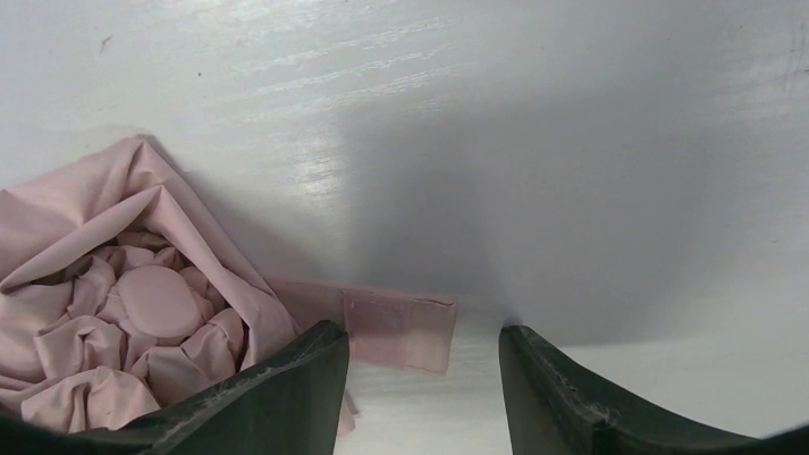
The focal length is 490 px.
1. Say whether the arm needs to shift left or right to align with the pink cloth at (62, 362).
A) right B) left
B) left
